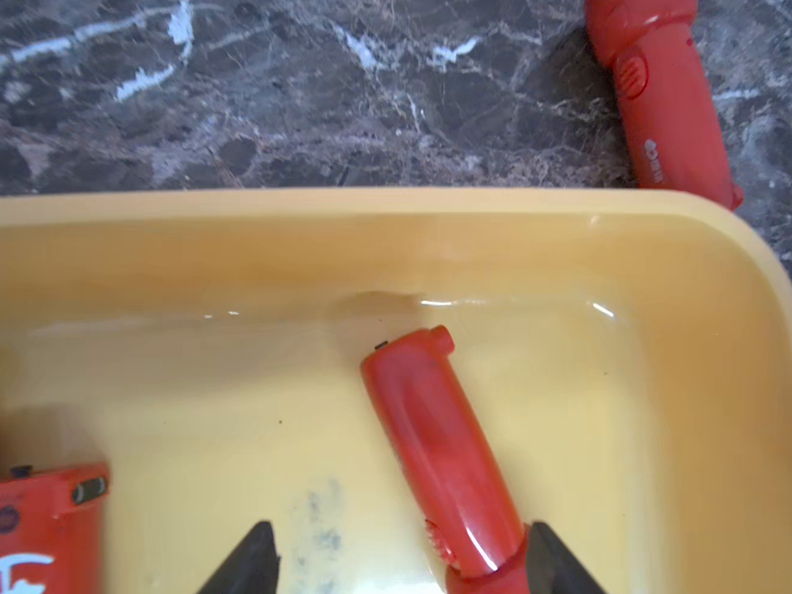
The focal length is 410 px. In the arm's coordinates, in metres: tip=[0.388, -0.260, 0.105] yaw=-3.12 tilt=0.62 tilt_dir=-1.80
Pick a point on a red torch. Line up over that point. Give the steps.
Red torch: pixel (442, 452)
Spot straight below the gripper: (368, 458)
Offset right in the picture ≈ 0.025 m
Offset up in the picture ≈ 0.008 m
Picture right, in the arm's axes = (cos(yaw), sin(yaw)) = (cos(-3.12), sin(-3.12)) = (-1.000, -0.022)
Picture up, in the arm's axes = (-sin(yaw), cos(yaw)) = (0.022, -1.000)
Move = offset right × picture right + offset up × picture up = 0.025 × (-1.000, -0.022) + 0.008 × (0.022, -1.000) = (-0.025, -0.009) m
Goal = tip + move = (0.388, -0.260) + (-0.025, -0.009) = (0.363, -0.269) m
Distance to move = √((-0.025)² + (-0.009)²) = 0.027 m
Lined up to begin with (within 0.02 m)? 0.027 ≥ 0.02, so no
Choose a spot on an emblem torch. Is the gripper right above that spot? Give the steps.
Emblem torch: pixel (29, 547)
Spot straight below the gripper: (368, 458)
Offset right in the picture ≈ -0.115 m
Offset up in the picture ≈ -0.018 m
Picture right, in the arm's axes = (cos(yaw), sin(yaw)) = (cos(-3.12), sin(-3.12)) = (-1.000, -0.022)
Picture up, in the arm's axes = (-sin(yaw), cos(yaw)) = (0.022, -1.000)
Move = offset right × picture right + offset up × picture up = -0.115 × (-1.000, -0.022) + (-0.018) × (0.022, -1.000) = (0.115, 0.021) m
Goal = tip + move = (0.388, -0.260) + (0.115, 0.021) = (0.503, -0.239) m
Distance to move = √(0.115² + 0.021²) = 0.117 m
Lined up (within 0.02 m)? 0.117 ≥ 0.02, so no
